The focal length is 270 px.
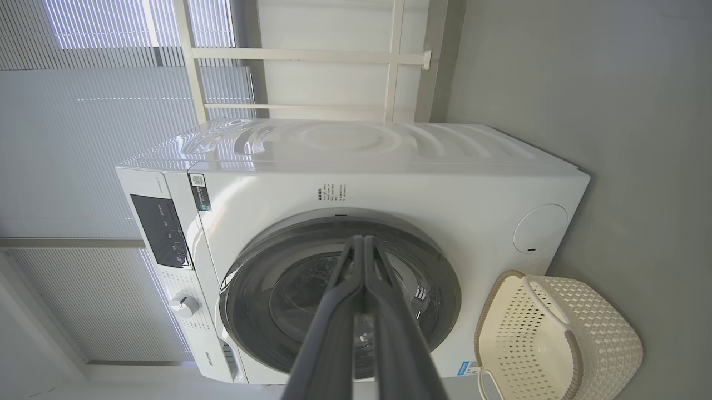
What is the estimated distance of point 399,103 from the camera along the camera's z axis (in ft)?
3.577

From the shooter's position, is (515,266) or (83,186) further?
(83,186)

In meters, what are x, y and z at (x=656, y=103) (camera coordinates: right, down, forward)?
(0.407, -0.129, 0.346)

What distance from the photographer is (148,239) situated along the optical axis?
1.565ft

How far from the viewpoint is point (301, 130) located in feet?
2.053

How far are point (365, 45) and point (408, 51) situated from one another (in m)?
0.169

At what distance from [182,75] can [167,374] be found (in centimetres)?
189.9

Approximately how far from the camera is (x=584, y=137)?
46.5 cm

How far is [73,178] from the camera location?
1.182 meters

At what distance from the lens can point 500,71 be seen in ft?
2.295

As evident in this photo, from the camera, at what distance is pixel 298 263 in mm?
476

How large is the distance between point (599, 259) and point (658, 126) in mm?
220

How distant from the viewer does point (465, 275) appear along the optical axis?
0.512 m

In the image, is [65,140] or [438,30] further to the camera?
[65,140]

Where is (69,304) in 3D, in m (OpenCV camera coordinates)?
(-1.670, 0.622, 1.508)

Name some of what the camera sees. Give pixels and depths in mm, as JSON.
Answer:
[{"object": "basket", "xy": [550, 345], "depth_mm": 546}, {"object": "door", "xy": [245, 295], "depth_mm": 478}]

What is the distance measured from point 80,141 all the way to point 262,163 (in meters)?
1.243

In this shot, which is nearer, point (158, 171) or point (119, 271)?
point (158, 171)
